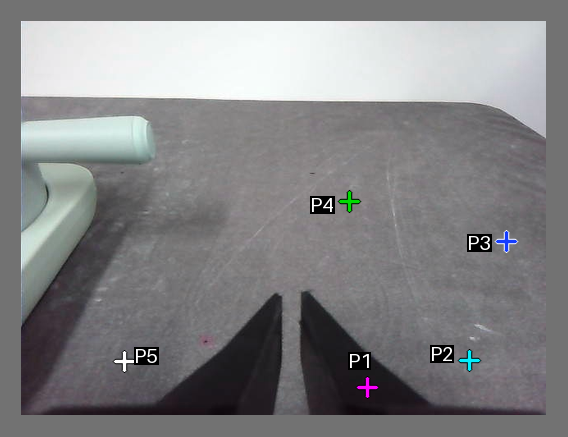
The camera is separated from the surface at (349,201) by 0.409m.
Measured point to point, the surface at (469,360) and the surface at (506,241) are 0.162m apart.
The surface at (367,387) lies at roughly 0.070m from the camera.
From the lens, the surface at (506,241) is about 0.360m away.
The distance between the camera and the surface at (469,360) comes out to 0.247m.
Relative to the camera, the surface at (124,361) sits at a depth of 0.235m.
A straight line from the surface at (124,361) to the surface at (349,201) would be 0.267m long.
